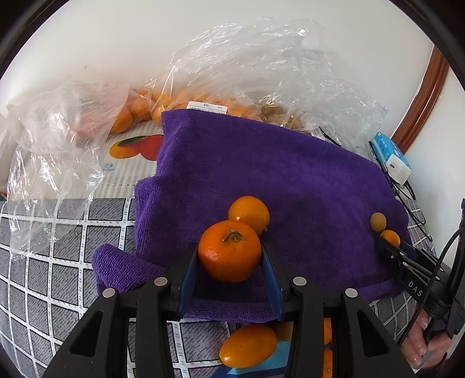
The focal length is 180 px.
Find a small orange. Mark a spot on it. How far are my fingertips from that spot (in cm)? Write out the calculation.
Where the fingertips would meet: at (228, 248), depth: about 13.1 cm
Small orange: at (230, 248), depth: about 10.0 cm
Ahead = object depth - fingertip depth = 10.0 - 13.1 = -3.1 cm
Right of the fingertips: about 0.1 cm
Down from the fingertips: about -0.8 cm
Total distance = sqrt(ahead^2 + right^2 + down^2) = sqrt((-3.1)^2 + 0.1^2 + (-0.8)^2) = 3.2 cm
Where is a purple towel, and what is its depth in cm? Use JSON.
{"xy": [320, 192], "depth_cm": 20.3}
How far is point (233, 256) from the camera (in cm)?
9.9
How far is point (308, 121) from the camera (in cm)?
23.5
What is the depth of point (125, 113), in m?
0.199
